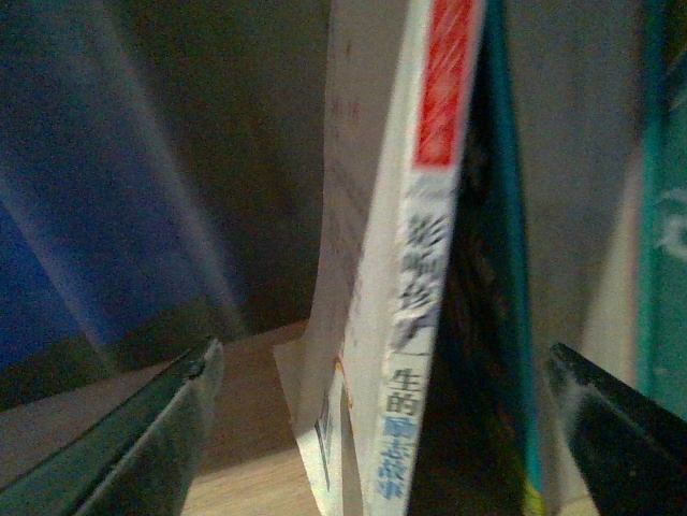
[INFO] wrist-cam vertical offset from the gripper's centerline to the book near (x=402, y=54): Up by 2.5 inches.
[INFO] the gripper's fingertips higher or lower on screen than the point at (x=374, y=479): Higher.
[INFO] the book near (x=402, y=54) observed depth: 3.0 inches.
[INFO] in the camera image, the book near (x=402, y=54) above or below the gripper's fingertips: Above.
